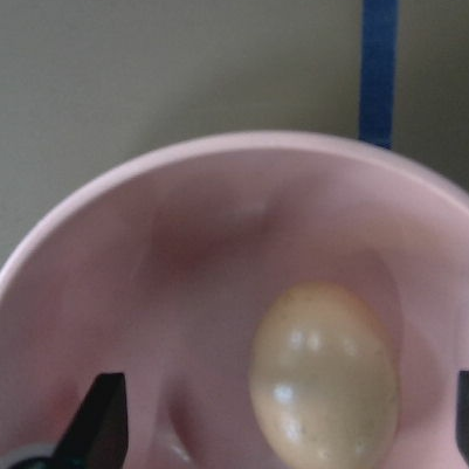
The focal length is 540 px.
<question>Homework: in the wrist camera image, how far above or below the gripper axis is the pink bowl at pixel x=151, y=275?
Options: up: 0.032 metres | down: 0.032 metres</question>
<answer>up: 0.032 metres</answer>
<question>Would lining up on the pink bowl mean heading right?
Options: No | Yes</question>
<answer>No</answer>
